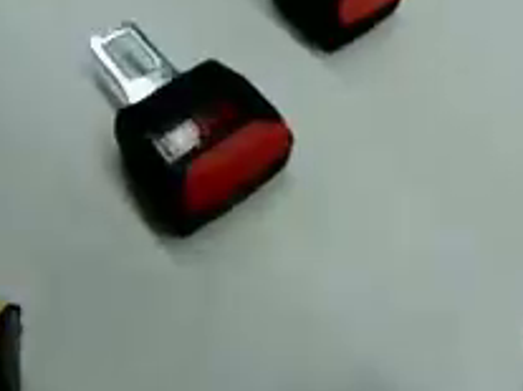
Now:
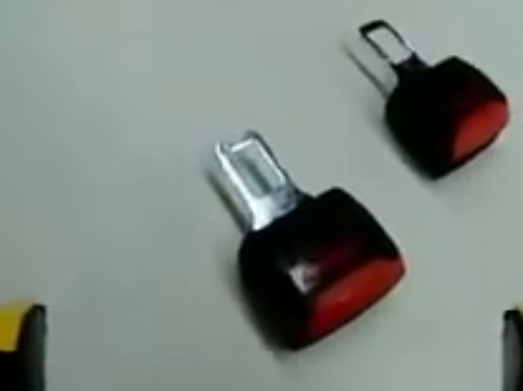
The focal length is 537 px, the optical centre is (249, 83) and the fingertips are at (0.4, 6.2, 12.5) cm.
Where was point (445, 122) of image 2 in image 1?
out of view
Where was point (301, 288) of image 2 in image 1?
[170, 157]
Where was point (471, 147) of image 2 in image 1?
[361, 15]
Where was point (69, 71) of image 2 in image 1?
out of view
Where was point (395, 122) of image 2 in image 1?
out of view
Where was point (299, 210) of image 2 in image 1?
[173, 85]
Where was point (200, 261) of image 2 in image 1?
[80, 152]
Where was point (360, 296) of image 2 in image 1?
[241, 166]
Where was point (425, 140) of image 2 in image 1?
[311, 11]
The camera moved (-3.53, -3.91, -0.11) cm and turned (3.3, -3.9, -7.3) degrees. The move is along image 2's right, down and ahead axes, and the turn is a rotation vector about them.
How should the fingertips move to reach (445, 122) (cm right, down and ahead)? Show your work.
Same point in image 1: out of view, so can't triangulate
Estimated depth: about 22.3 cm
Right of the camera: about 8.6 cm
Down from the camera: about 1.7 cm
Offset = (right, down, depth) - fingertips = (8.6, 1.7, 22.3) - (0.4, 6.2, 12.5) = (8.2, -4.5, 9.8) cm
Is that point where the fingertips would close? no
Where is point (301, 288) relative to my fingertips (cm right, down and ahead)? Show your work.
Same point in image 1: (170, 157)
Lens distortion: too large to triangulate
Estimated depth: about 17.1 cm
Right of the camera: about 1.8 cm
Down from the camera: about 6.9 cm
Offset = (right, down, depth) - fingertips = (1.8, 6.9, 17.1) - (0.4, 6.2, 12.5) = (1.4, 0.7, 4.6) cm
Is that point where the fingertips would close? no
